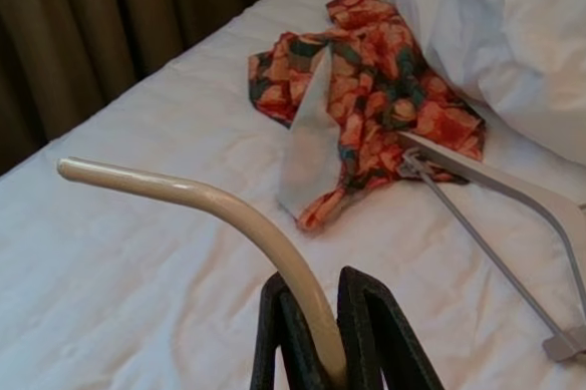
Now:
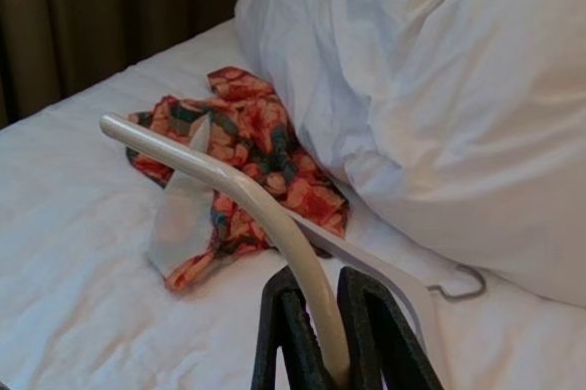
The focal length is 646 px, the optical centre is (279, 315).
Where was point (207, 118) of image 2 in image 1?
[328, 50]
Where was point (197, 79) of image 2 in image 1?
[315, 11]
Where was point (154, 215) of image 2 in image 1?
[281, 156]
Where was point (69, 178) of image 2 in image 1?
[197, 129]
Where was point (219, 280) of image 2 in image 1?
[350, 216]
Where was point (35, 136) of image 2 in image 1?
[162, 92]
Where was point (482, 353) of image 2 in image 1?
out of view
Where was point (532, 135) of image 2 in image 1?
out of view
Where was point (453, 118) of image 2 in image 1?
out of view
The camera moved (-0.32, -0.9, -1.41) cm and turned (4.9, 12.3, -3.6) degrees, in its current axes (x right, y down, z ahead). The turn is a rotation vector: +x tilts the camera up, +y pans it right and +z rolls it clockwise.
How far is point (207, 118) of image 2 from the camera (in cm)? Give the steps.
In image 1: (328, 50)
Lens distortion: small
Corrected for the turn = (328, 50) rotated by (-4.9, -12.3, 3.6) degrees = (204, 111)
Parallax in y = 111 - 118 = -7 px, too small to triangulate
Depth by eye ~ 95.0 cm
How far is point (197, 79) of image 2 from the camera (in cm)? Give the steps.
In image 1: (315, 11)
Lens distortion: small
Corrected for the turn = (315, 11) rotated by (-4.9, -12.3, 3.6) degrees = (194, 72)
Parallax in y = 72 - 79 = -7 px, too small to triangulate
Depth by eye ~ 112.6 cm
